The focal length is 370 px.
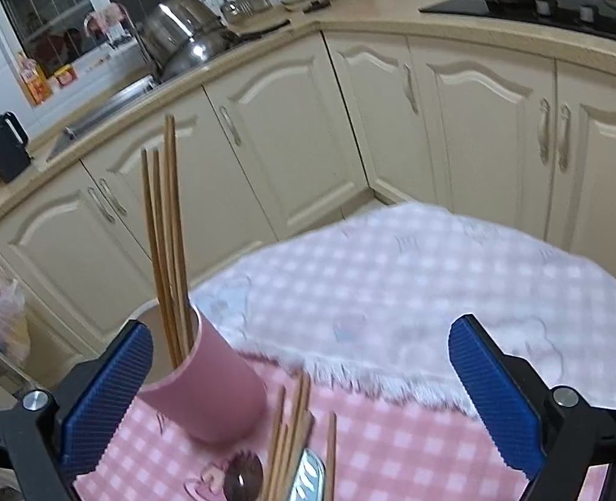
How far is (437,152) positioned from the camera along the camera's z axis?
0.98m

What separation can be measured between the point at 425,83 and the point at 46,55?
153.8 cm

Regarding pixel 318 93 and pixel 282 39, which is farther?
pixel 318 93

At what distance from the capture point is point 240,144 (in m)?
1.16

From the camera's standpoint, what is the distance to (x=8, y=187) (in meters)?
0.98

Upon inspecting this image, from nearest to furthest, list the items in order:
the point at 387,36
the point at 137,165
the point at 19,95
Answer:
the point at 387,36, the point at 137,165, the point at 19,95

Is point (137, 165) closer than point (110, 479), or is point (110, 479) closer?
point (110, 479)

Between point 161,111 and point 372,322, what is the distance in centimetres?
94.6

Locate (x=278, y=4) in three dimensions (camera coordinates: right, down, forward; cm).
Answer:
(-13.2, -112.5, 145.6)

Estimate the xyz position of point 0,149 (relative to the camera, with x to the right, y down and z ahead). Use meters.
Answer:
(-1.079, -0.321, 0.947)

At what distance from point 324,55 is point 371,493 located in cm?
122.5

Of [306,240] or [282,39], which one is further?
[282,39]

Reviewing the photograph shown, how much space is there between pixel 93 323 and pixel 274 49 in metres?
1.16

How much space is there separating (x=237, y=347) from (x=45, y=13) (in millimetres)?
1691

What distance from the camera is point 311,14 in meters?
1.17

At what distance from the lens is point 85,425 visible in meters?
0.07

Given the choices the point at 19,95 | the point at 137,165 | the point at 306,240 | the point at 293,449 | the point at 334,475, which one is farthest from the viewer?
the point at 19,95

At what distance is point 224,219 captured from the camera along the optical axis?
127.5 centimetres

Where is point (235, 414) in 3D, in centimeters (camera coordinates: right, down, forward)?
(-5.6, 12.8, 26.9)

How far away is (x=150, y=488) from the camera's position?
0.869 ft

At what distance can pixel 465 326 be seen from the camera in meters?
0.11

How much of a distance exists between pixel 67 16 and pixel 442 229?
1711 millimetres

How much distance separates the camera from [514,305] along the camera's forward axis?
284mm
